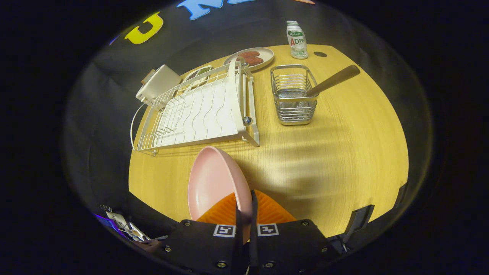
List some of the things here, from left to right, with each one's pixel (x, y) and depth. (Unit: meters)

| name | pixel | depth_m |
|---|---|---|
| white dish rack | [217, 105] | 0.330 |
| white plate | [267, 55] | 0.366 |
| metal wire basket | [290, 83] | 0.242 |

